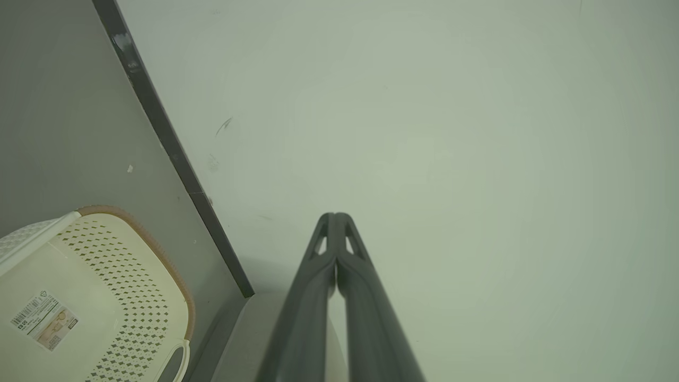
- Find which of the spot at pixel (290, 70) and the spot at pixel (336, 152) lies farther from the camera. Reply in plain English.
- Comparing the spot at pixel (290, 70) with the spot at pixel (336, 152), the object at greater depth is the spot at pixel (336, 152).
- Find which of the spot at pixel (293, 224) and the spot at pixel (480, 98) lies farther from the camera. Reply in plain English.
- Comparing the spot at pixel (293, 224) with the spot at pixel (480, 98), the object at greater depth is the spot at pixel (293, 224).
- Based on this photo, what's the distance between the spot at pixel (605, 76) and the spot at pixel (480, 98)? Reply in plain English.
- Going straight from the spot at pixel (605, 76) to the spot at pixel (480, 98) covers 20.8 cm.
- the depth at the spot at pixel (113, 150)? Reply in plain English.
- Seen from the camera, the spot at pixel (113, 150) lies at a depth of 47.5 cm.
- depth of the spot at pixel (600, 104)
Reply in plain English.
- The spot at pixel (600, 104) lies at roughly 44.5 cm from the camera.
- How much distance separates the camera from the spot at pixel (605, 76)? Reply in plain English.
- The z-distance from the camera to the spot at pixel (605, 76) is 42.0 cm.
